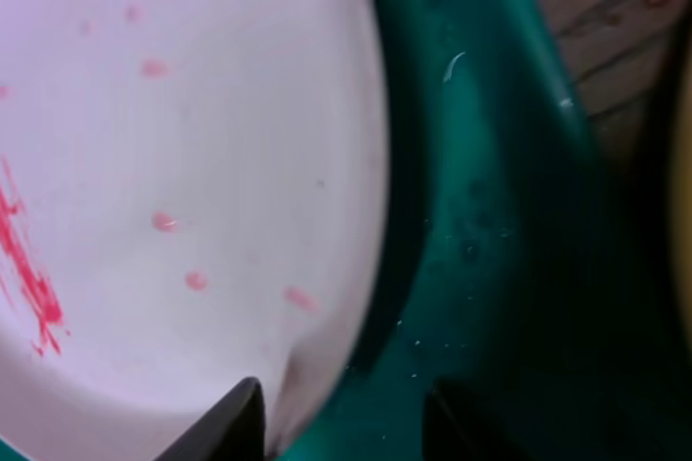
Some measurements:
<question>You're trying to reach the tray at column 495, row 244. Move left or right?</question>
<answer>right</answer>
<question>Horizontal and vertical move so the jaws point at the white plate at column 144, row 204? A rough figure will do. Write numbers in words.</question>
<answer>five centimetres to the left; three centimetres up</answer>
